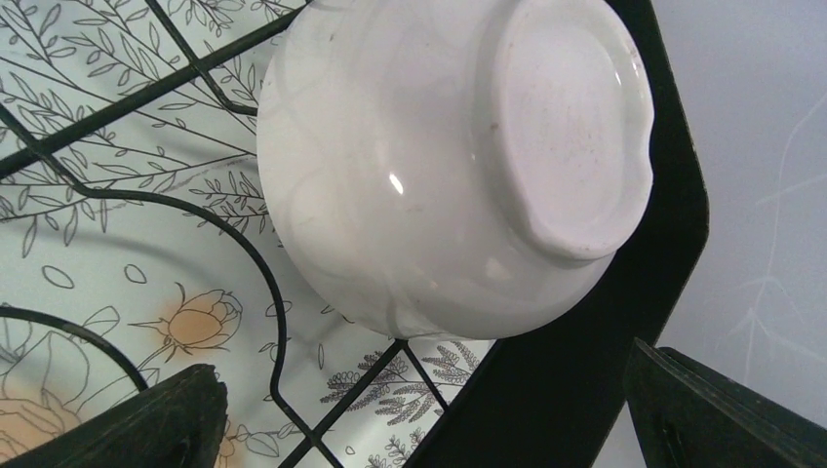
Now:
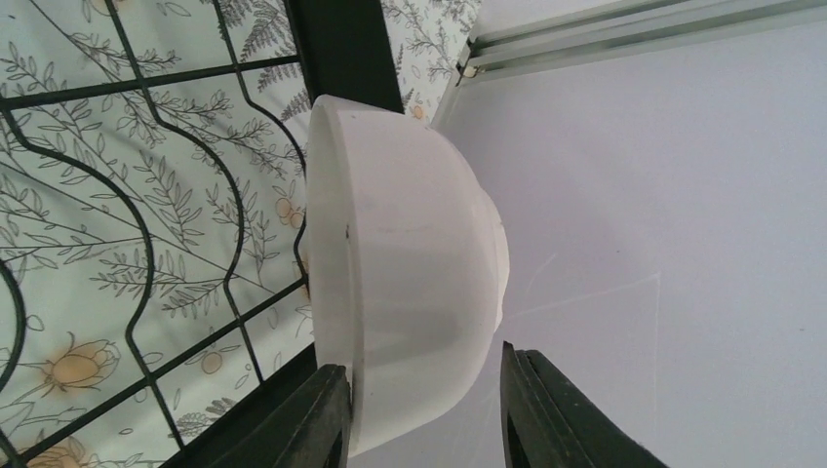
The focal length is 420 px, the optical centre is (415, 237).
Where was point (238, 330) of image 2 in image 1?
hidden
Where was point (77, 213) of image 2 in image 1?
[148, 131]
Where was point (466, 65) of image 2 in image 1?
out of view
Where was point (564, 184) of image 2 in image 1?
out of view
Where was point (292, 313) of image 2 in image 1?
hidden
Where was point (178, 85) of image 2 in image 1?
out of view
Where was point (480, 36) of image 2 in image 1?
out of view
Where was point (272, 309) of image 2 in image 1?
hidden
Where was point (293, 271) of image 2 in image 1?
hidden
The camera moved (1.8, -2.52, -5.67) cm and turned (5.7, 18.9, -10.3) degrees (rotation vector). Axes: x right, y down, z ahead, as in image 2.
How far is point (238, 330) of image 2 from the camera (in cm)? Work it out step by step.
In image 1: hidden, so can't triangulate
Estimated depth: about 19.2 cm
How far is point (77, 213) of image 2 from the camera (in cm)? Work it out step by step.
In image 1: (148, 131)
Lens distortion: small
Without the rotation = (148, 131) rotated by (-5.7, -18.9, 10.3) degrees = (-63, 74)
Parallax in x = -63 - 77 = -140 px
Pixels from centre = -63 - 415 = -478 px
Depth = (focal length * move right - pixels from centre * move ahead) / parallax = (420 * 1.8 - (-478) * (-5.67)) / (-140) = (756 - 2710.26) / (-140) = -1954.26 / (-140) = 14.0 cm
